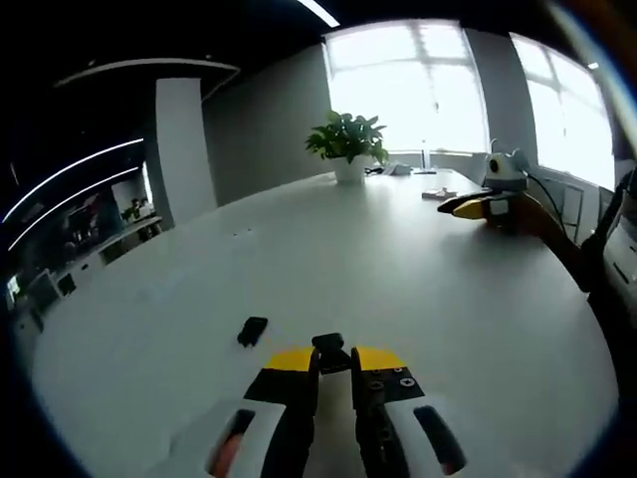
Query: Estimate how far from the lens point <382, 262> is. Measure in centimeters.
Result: around 25.2 centimeters
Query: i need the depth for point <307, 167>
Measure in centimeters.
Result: around 250.8 centimeters
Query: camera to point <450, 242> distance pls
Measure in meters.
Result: around 0.276 meters
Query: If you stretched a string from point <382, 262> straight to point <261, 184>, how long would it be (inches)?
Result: around 116.5 inches
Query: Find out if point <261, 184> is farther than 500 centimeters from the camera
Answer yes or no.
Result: no
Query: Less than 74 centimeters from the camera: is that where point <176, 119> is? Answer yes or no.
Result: no
